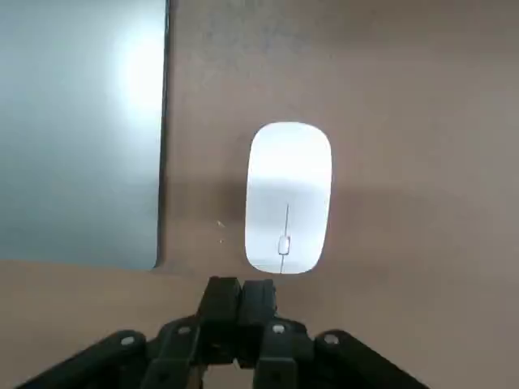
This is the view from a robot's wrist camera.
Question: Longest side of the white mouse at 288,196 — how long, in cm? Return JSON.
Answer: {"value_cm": 11.1}

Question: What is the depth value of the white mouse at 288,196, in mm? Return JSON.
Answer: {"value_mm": 221}

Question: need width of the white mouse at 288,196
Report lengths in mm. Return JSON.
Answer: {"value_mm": 59}

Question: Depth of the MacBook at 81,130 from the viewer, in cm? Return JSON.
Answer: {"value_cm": 21.9}

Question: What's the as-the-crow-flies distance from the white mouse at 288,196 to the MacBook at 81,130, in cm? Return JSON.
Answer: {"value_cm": 15.3}

